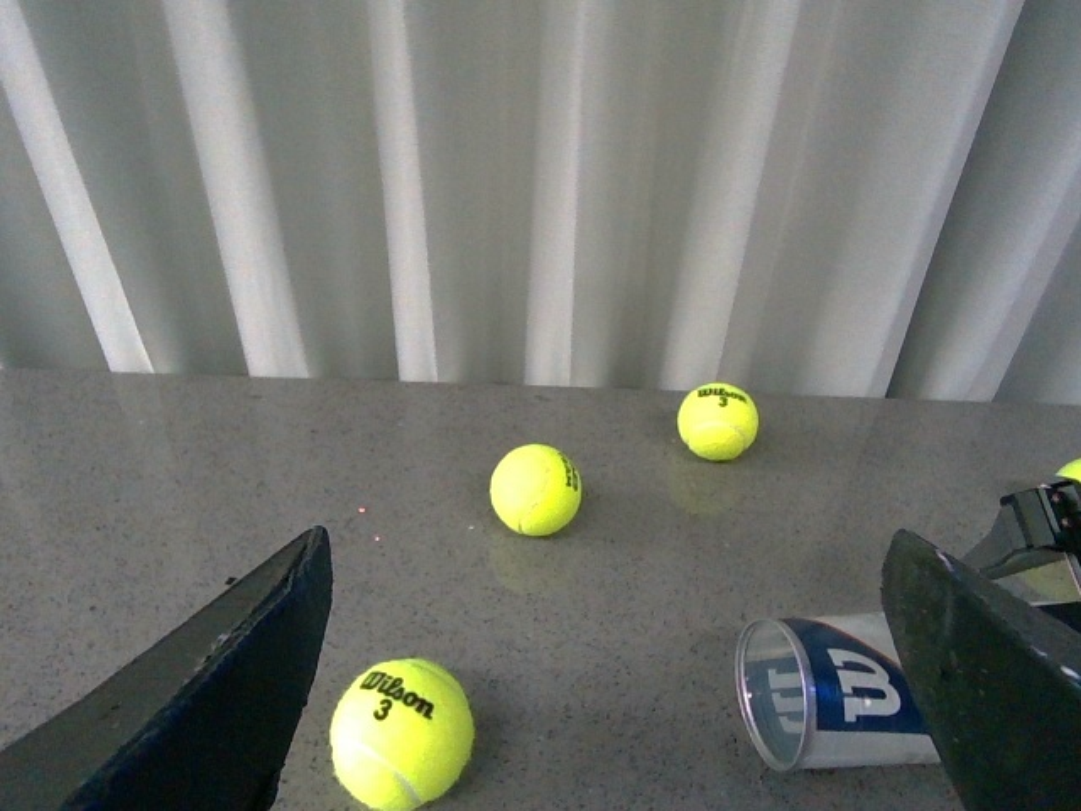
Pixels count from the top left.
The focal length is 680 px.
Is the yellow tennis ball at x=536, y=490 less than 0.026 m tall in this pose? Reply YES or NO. NO
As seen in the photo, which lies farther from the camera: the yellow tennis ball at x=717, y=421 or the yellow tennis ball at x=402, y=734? My answer is the yellow tennis ball at x=717, y=421.
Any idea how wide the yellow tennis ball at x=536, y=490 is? 0.066 m wide.
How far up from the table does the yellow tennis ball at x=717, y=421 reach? Its top is 0.064 m up.
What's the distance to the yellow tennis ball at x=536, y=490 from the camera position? Roughly 0.476 m.
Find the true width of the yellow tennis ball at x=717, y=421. It's about 0.067 m across.
